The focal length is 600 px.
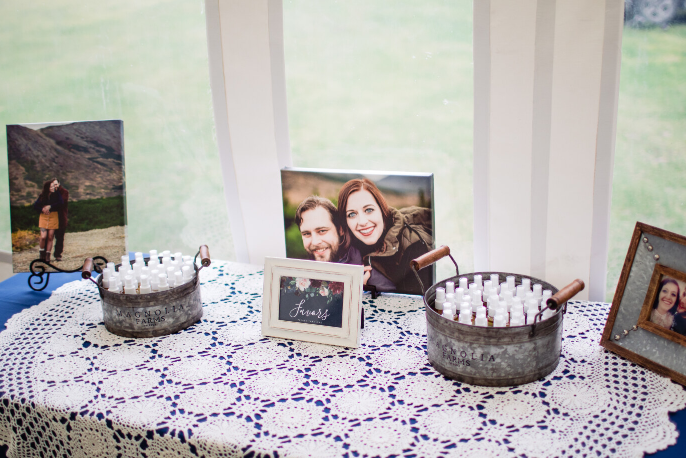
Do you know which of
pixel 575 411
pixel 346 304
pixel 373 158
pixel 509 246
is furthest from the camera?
pixel 373 158

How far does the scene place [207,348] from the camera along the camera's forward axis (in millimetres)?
1441

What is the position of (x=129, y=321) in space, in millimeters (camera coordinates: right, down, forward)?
(-525, 229, 1485)

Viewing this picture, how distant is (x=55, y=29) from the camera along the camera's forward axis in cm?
231

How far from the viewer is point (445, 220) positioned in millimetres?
1966

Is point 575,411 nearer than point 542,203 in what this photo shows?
Yes

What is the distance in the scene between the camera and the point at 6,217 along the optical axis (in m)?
2.78

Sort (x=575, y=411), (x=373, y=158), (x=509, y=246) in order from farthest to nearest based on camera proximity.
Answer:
(x=373, y=158) → (x=509, y=246) → (x=575, y=411)

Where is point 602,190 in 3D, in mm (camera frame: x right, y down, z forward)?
(679, -100, 1555)

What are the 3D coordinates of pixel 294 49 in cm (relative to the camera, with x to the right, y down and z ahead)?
(-15, -56, 190)

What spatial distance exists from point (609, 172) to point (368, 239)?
2.13ft

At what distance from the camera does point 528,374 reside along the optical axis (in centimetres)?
124

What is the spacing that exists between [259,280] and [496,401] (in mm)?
846

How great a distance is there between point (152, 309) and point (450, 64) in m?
1.09

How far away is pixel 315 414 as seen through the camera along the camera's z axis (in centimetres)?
119

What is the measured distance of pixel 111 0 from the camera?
215 centimetres

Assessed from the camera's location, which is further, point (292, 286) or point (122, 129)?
point (122, 129)

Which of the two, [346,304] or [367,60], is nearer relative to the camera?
[346,304]

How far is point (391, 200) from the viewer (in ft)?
5.16

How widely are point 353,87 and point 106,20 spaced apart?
3.15 ft

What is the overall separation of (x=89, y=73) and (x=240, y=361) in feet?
4.85

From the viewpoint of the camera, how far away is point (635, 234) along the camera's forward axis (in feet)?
4.33

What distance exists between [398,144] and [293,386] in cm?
104
